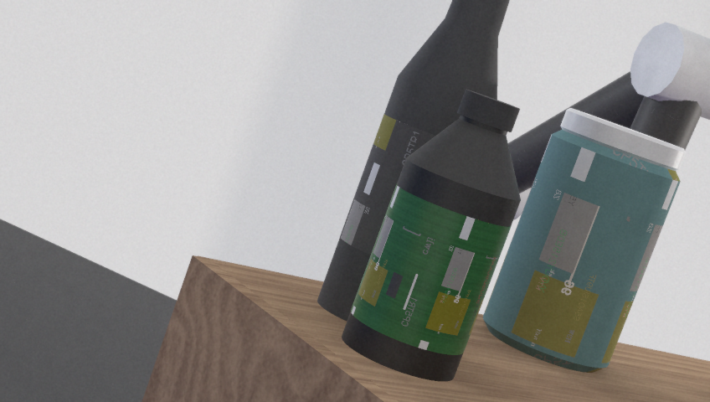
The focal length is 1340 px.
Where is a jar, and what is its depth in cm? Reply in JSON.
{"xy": [583, 242], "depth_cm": 81.8}
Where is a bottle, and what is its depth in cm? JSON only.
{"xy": [439, 245], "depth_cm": 67.0}
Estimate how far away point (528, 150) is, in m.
1.424
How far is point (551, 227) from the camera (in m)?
0.827
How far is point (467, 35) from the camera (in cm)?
73.7
